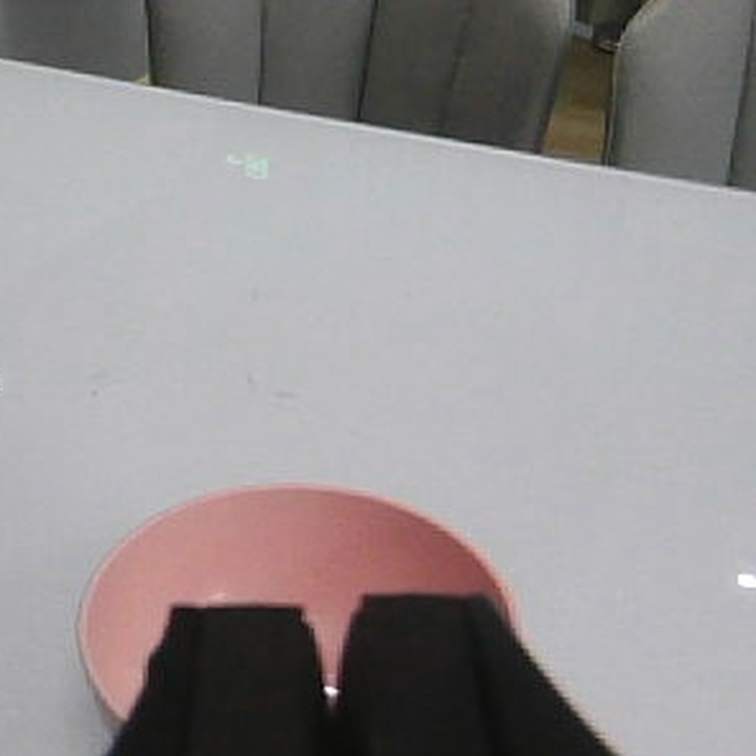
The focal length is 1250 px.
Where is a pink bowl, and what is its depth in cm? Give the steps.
Location: (312, 547)
Edge pixels: (79, 619), (480, 557)
Size in pixels = √((480 - 79)² + (619 - 557)²) = 406 px
Actual size ≈ 13.1 cm
Distance = focal length × actual size / size in pixels = 1250 × 13.1 / 406 = 40.3 cm
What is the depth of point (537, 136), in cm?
125.6
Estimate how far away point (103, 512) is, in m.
0.52
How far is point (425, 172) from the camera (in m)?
0.87
